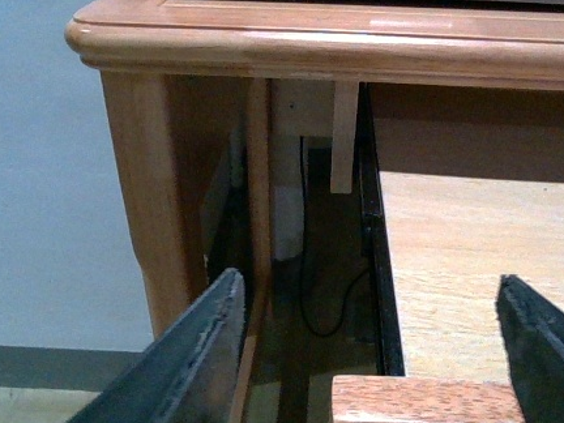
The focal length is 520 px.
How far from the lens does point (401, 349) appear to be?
0.622 feet

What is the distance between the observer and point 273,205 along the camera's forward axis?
3.304 ft

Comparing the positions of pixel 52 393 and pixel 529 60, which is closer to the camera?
pixel 529 60

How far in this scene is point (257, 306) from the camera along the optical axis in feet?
3.450

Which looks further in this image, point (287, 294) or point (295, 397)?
point (287, 294)

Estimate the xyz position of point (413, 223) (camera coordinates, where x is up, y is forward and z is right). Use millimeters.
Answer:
(-6, 253, 65)

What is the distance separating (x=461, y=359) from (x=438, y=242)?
2.76 inches

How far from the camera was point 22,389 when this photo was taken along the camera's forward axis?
0.972 m

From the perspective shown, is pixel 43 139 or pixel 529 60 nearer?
pixel 529 60

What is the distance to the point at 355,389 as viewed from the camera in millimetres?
147

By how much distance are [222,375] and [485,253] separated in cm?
17.9

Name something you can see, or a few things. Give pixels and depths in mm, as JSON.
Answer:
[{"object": "desk leg", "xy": [159, 189], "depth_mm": 337}]

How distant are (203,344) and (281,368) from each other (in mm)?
979

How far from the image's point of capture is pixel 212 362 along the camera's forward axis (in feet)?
0.270

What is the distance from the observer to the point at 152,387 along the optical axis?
7.2 cm

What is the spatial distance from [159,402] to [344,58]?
22.0 centimetres

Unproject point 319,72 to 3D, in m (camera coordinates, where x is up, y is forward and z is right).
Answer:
(0.072, 0.266, 0.019)

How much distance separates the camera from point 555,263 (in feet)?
0.753
